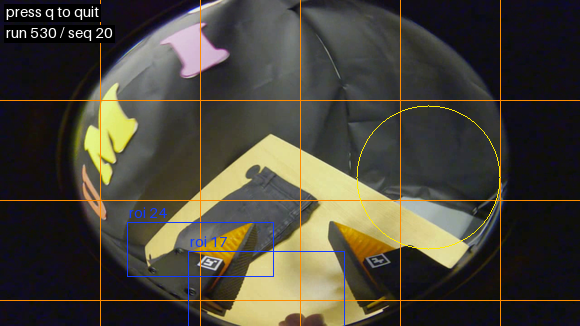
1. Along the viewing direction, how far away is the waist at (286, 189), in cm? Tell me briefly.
About 27.2 centimeters.
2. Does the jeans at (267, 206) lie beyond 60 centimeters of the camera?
no
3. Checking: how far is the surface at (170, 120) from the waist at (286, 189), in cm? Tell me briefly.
Around 45.5 centimeters.
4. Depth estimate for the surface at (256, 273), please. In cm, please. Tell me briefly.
Close to 17.0 centimeters.
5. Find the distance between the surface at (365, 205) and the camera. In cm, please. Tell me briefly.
Estimated at 18.6 centimeters.
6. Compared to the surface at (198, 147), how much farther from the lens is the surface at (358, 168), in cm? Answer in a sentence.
My estimate is 40.4 centimeters.
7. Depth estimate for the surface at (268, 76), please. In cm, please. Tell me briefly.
Approximately 44.1 centimeters.
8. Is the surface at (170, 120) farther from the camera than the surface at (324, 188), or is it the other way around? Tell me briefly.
Farther: the surface at (170, 120)
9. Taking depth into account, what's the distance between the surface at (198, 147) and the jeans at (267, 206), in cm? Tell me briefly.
About 35.5 centimeters.
